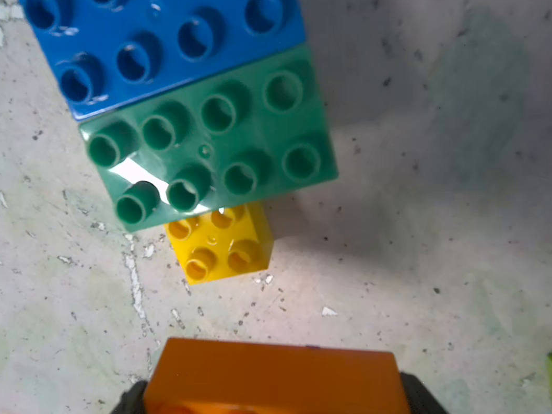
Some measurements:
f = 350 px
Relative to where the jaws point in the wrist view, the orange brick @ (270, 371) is 1 cm up.
